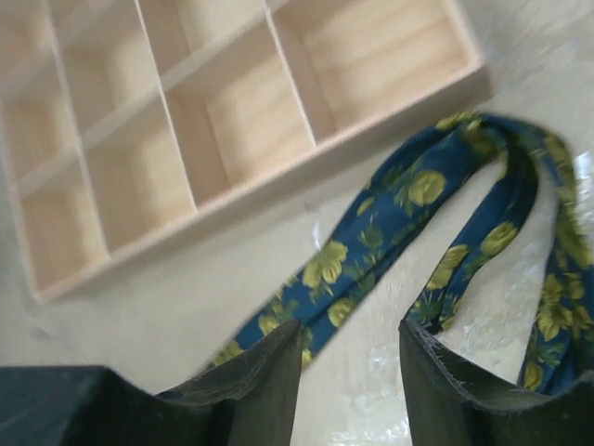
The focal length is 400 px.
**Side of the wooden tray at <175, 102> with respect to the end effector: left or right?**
Left, I think.

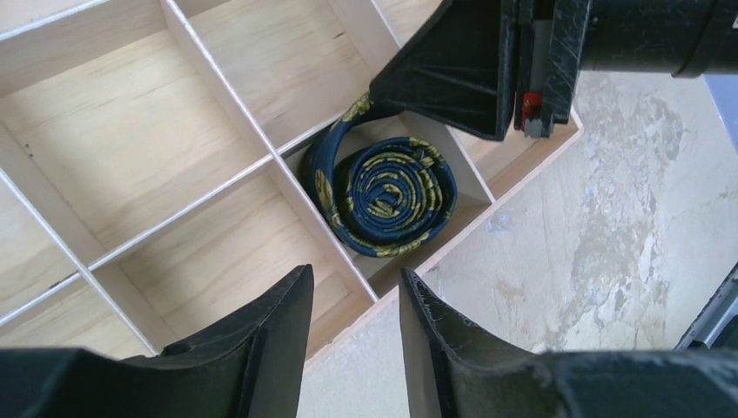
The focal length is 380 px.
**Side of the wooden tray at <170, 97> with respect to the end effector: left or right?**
Left, I think.

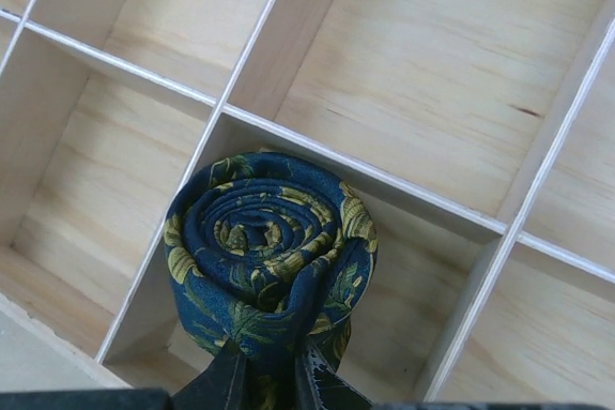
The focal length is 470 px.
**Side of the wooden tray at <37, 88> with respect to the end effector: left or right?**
Left, I think.

